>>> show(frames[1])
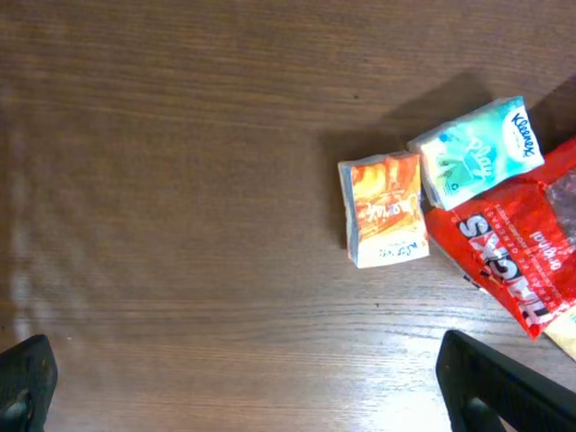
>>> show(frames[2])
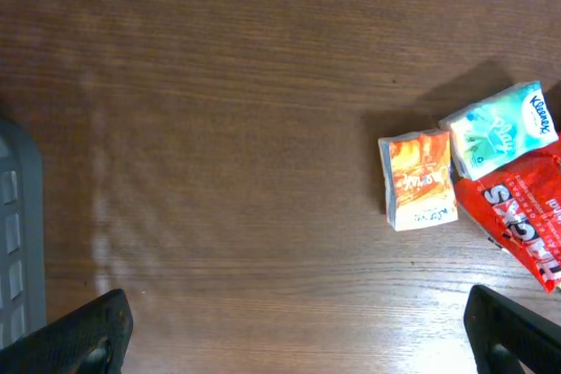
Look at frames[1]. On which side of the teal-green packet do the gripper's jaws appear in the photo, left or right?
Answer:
left
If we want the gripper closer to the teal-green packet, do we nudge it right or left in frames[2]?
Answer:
right
